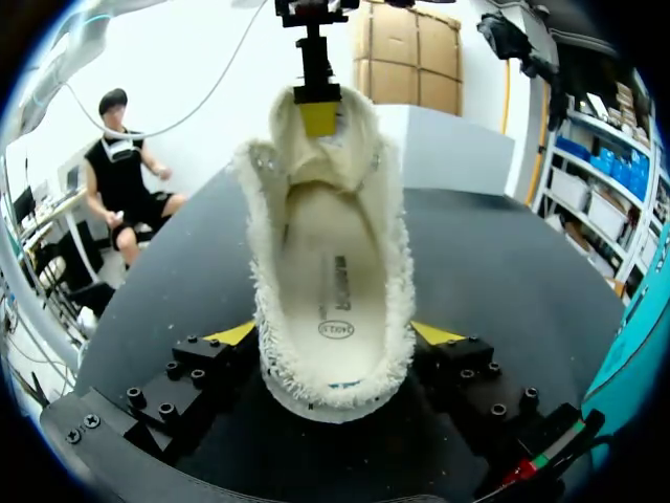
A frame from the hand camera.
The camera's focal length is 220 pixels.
### Pick the nearer of the surface at (188,209) and the surface at (343,384).
the surface at (343,384)

### camera to the tongue located at (315,157) distance pls
Round it.
~7 in

### I need to know which of the surface at (182,331) and the surface at (170,152) is farther from the camera.
the surface at (170,152)

